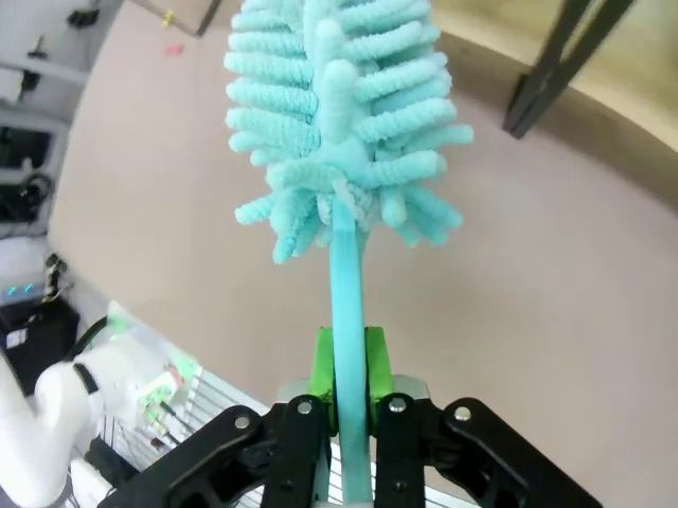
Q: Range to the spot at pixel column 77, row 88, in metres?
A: 1.586
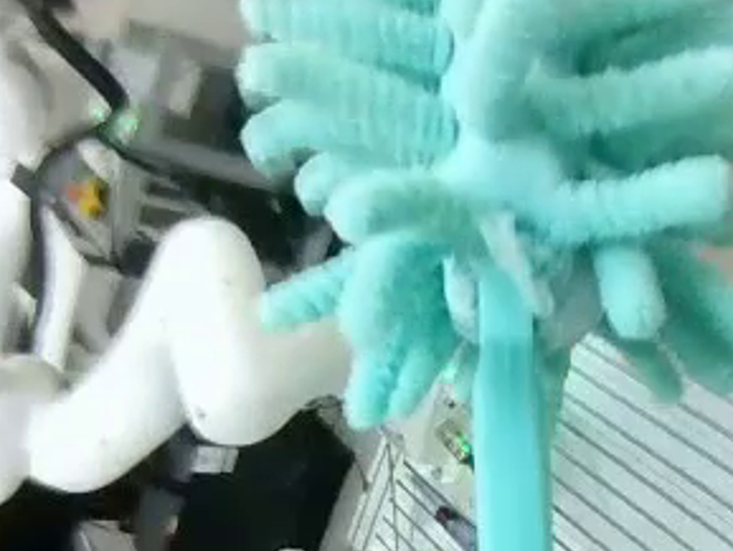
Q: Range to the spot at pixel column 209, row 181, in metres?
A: 2.511
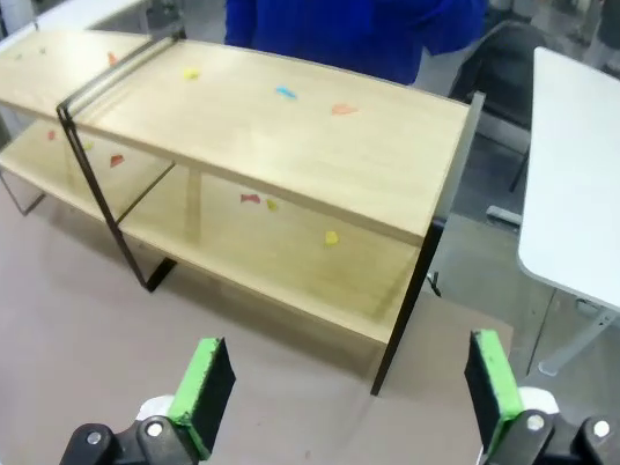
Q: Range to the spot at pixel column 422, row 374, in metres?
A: 0.562
